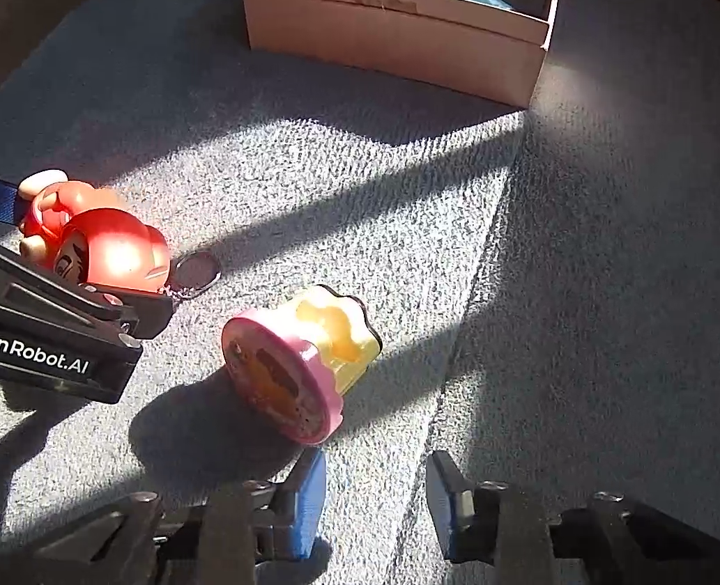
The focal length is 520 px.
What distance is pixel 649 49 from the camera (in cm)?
37.0

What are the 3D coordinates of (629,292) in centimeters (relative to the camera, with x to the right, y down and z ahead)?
(13.4, -0.2, 23.6)

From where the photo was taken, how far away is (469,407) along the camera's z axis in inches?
8.36

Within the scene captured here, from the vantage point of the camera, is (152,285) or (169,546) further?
(152,285)

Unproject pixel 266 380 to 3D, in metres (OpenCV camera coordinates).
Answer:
(-0.033, 0.030, 0.178)

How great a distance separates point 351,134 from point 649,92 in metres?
0.233

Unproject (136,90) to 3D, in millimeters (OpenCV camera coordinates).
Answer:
(-154, -143, 320)

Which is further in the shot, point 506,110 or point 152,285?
point 506,110

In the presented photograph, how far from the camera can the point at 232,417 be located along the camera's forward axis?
0.684ft

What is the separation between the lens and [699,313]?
229 mm

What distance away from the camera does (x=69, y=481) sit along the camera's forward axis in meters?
0.189

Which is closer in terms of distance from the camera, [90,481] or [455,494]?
[455,494]

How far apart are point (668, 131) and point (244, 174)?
0.283 m

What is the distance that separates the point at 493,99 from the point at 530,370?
18.9 centimetres

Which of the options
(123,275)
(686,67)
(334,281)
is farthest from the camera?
(686,67)

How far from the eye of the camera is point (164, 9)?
38.4 centimetres

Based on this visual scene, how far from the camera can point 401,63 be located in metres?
0.320

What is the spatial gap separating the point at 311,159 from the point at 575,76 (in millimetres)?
207

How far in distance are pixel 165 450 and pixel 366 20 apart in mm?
272

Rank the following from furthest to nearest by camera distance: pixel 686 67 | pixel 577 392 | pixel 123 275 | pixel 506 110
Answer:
pixel 686 67 → pixel 506 110 → pixel 577 392 → pixel 123 275

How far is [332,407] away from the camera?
16.0 cm

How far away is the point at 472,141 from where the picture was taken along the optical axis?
11.69 inches

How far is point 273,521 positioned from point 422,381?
0.135 m
